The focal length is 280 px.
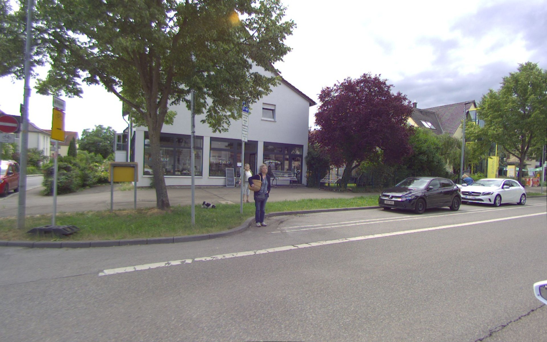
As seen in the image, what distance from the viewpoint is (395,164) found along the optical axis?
23102mm

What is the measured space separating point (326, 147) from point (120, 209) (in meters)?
17.6

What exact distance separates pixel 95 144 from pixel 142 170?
159 ft

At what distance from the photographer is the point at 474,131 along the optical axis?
76.2ft

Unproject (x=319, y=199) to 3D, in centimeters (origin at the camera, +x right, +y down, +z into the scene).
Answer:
(200, 117, 1274)

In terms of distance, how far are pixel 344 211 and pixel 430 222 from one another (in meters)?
2.97

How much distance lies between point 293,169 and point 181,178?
817 cm

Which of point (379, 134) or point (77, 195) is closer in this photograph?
point (77, 195)

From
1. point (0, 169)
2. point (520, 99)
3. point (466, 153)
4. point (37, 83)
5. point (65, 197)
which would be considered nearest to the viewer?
point (37, 83)

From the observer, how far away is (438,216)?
999cm

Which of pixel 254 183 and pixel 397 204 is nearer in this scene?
pixel 254 183

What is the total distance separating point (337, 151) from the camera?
21.1m

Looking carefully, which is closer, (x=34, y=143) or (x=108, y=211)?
(x=108, y=211)

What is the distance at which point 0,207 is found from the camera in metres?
9.38

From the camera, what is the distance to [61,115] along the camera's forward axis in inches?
242

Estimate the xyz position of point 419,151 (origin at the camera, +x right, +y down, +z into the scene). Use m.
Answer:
(11.99, -1.75, 23.42)

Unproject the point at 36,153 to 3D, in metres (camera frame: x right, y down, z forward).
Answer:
(-46.34, -3.71, 54.47)

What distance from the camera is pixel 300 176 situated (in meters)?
21.3

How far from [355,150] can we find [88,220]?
55.3 ft

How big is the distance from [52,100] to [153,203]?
5.10 metres

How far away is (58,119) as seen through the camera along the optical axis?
20.1ft

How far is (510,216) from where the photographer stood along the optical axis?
1017 cm

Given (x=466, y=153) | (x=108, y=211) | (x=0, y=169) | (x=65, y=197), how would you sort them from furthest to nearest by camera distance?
(x=466, y=153)
(x=0, y=169)
(x=65, y=197)
(x=108, y=211)
